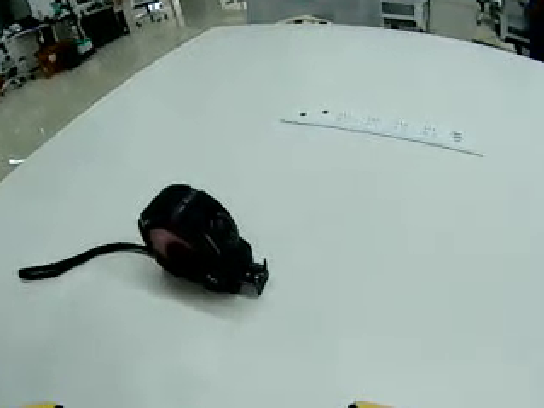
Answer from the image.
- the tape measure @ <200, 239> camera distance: 26.8 centimeters
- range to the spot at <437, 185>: 39.1 centimeters
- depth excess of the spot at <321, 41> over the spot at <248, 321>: 53.9 centimeters
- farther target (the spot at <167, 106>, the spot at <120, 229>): The spot at <167, 106>
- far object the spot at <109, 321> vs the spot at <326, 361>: The spot at <109, 321>
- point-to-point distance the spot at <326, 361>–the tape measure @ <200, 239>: 13.3 centimeters
